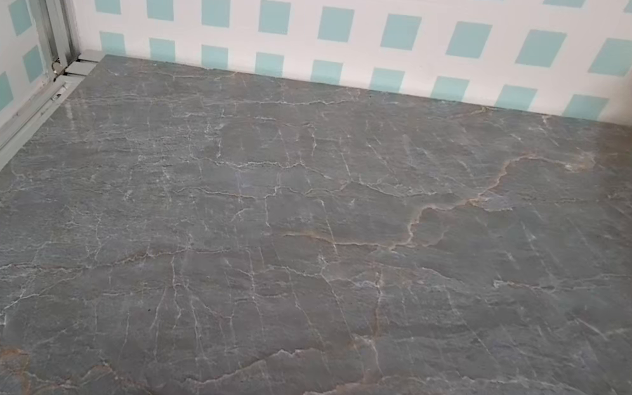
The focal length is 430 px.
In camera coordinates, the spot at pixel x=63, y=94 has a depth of 349 mm.
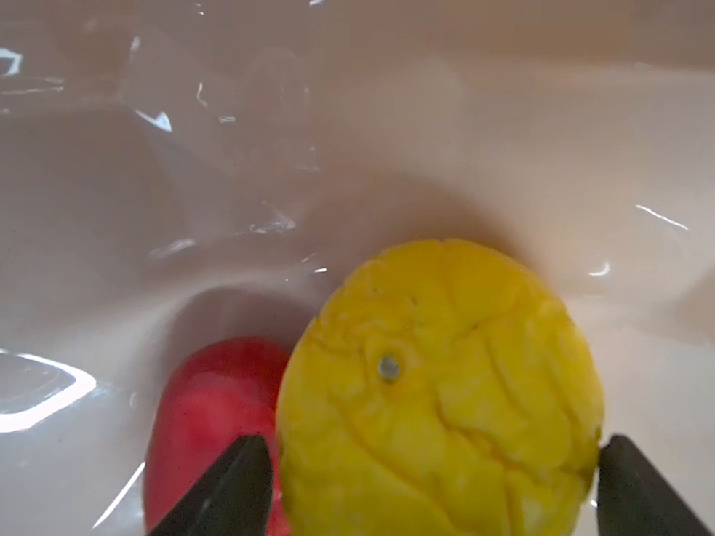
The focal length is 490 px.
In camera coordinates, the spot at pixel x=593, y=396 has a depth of 84 mm.
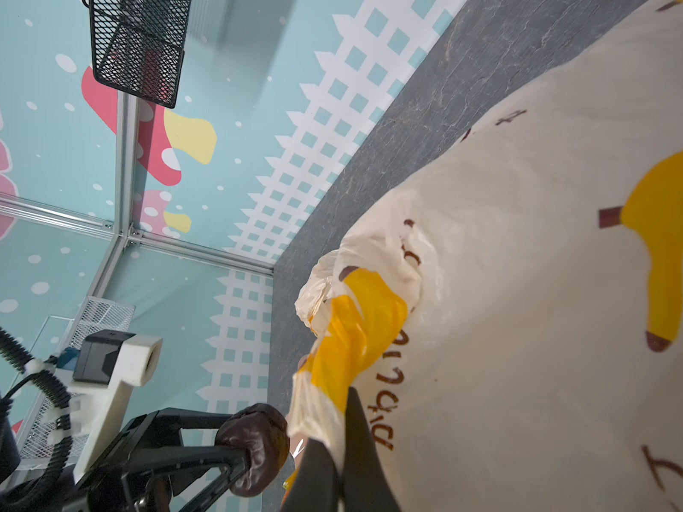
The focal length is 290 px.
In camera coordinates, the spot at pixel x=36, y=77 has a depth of 490 mm.
